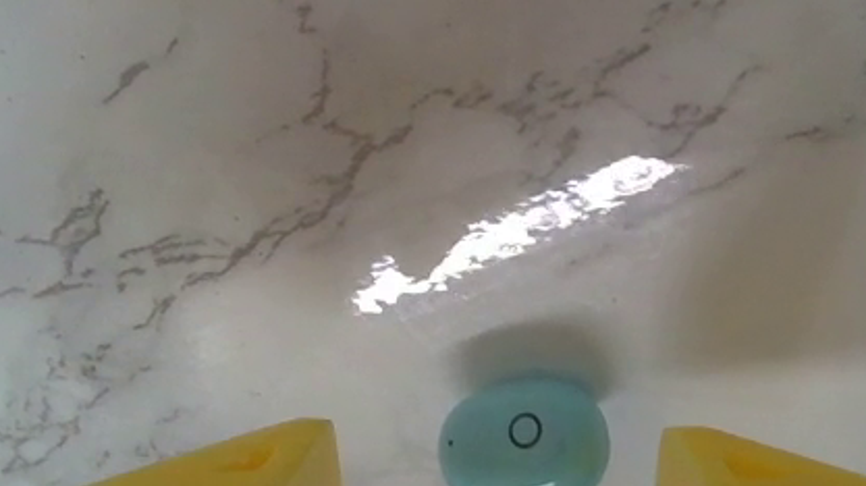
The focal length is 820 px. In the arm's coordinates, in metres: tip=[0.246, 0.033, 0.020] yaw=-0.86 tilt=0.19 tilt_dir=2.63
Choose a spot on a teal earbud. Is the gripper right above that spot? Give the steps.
Teal earbud: at (526, 441)
Where the gripper would land: (511, 398)
Offset right in the picture: about 0.002 m
Offset up in the picture: about -0.004 m
Picture right, in the arm's axes = (cos(yaw), sin(yaw)) = (cos(-0.86), sin(-0.86)) = (0.652, -0.758)
Picture up, in the arm's axes = (-sin(yaw), cos(yaw)) = (0.758, 0.652)
Move = offset right * picture right + offset up * picture up = 0.002 * (0.652, -0.758) + (-0.004) * (0.758, 0.652) = (-0.002, -0.004) m
New position = tip + move = (0.246, 0.033) + (-0.002, -0.004) = (0.244, 0.029) m
Length of the move = sqrt((-0.002)^2 + (-0.004)^2) = 0.004 m
Lined up (within 0.02 m)? 0.004 < 0.02, so yes
